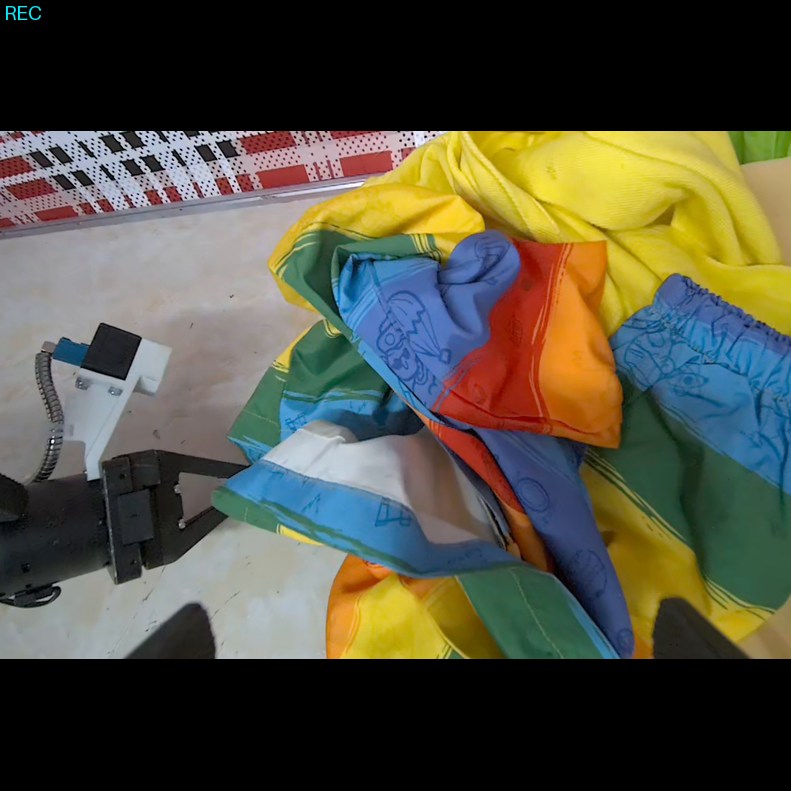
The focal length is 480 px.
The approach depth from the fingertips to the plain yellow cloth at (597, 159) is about 187 mm.
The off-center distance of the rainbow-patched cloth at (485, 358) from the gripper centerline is 22 mm to the right.
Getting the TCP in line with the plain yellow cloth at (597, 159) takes 82 mm to the right and 65 mm up.
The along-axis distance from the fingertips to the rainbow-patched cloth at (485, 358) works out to 108 mm.
